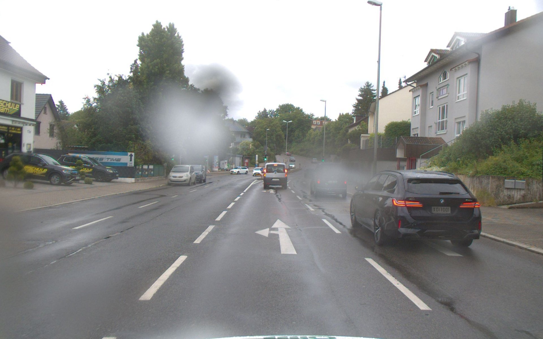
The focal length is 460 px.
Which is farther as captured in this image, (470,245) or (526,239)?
(526,239)

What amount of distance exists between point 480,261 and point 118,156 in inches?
1223

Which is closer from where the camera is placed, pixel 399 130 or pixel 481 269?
pixel 481 269

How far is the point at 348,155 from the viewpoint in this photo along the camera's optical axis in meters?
65.6

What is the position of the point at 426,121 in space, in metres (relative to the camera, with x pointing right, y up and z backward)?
(13.44, 3.90, -40.83)

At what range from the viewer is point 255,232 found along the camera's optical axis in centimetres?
1085

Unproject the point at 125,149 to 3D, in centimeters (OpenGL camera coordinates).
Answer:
(-1184, 133, -3589)

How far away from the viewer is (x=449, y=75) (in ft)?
117

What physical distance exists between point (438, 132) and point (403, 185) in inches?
1246

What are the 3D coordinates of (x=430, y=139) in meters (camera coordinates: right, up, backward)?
(12.37, 2.09, -36.68)

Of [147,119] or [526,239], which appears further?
[147,119]

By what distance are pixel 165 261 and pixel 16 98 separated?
87.1 feet

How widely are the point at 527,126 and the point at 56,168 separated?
24.0 meters

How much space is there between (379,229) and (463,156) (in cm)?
1718

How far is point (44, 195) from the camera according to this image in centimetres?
1965

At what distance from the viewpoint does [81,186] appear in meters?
26.7

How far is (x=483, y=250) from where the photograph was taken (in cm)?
822

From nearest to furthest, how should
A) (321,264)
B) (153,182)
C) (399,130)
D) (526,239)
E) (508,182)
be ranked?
(321,264), (526,239), (508,182), (153,182), (399,130)

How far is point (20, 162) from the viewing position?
21.8 m

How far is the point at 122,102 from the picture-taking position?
36750mm

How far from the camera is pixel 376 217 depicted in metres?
8.40

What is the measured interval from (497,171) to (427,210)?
40.4 ft

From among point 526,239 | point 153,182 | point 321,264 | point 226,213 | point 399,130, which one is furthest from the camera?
point 399,130
